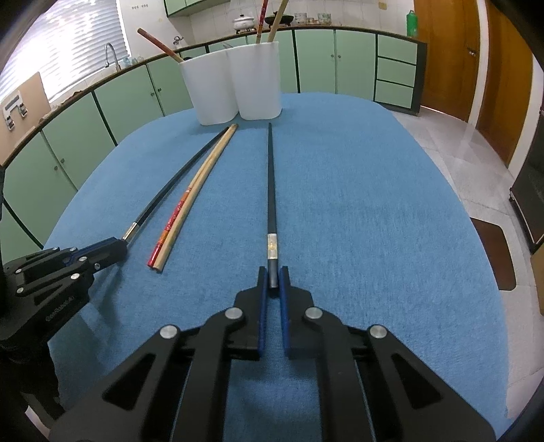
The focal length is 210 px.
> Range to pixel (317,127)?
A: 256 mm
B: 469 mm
A
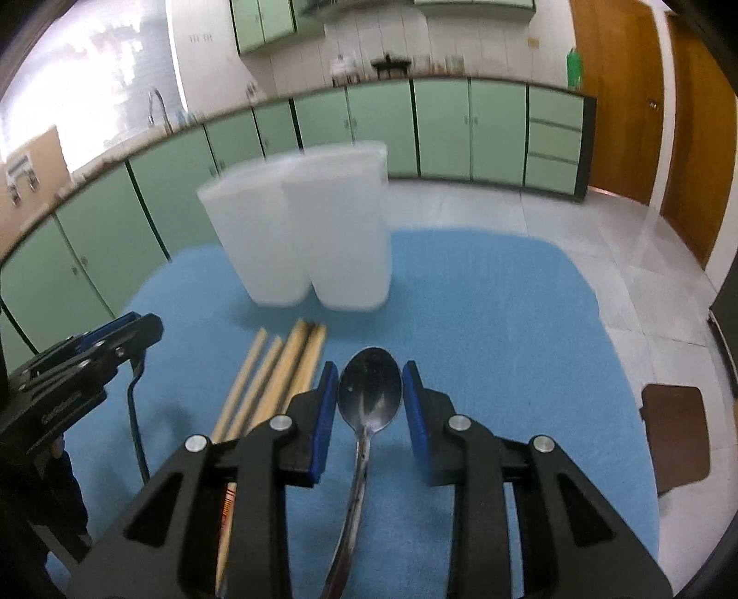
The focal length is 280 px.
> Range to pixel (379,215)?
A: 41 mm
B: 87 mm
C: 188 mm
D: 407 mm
C
